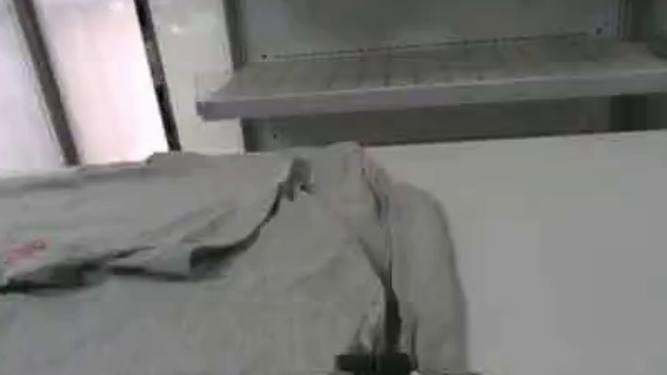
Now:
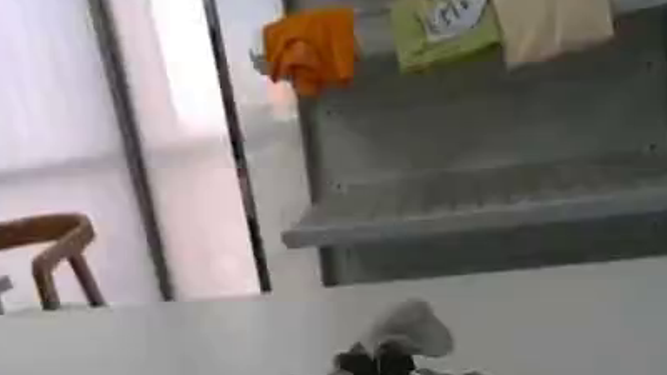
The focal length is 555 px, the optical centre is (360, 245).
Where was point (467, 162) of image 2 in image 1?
[406, 35]
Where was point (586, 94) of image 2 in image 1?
out of view
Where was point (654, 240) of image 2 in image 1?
[588, 131]
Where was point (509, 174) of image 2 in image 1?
[449, 50]
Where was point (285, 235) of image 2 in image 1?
[202, 106]
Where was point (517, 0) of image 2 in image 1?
out of view
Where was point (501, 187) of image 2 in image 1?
[440, 63]
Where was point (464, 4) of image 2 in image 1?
out of view
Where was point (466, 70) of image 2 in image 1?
out of view
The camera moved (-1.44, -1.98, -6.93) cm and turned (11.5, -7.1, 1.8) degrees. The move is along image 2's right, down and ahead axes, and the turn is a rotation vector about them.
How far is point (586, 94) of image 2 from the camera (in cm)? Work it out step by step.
Match in image 1: out of view, so can't triangulate
Estimated depth ≈ 132.8 cm
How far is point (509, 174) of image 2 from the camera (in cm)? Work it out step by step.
Match in image 1: (449, 50)
Lens distortion: small
Without the rotation = (449, 50) rotated by (-11.5, 7.1, -1.8) degrees = (511, 161)
Parallax in y = 161 - 174 = -13 px
Pixels from centre = 161 - 245 = -84 px
Depth = (focal length · move down - pixels from centre · move ahead) / parallax = (555 · (-1.98) - (-84) · (-6.93)) / (-13) = (-1098.9 - 582.12) / (-13) = -1681.02 / (-13) = 129.3 cm
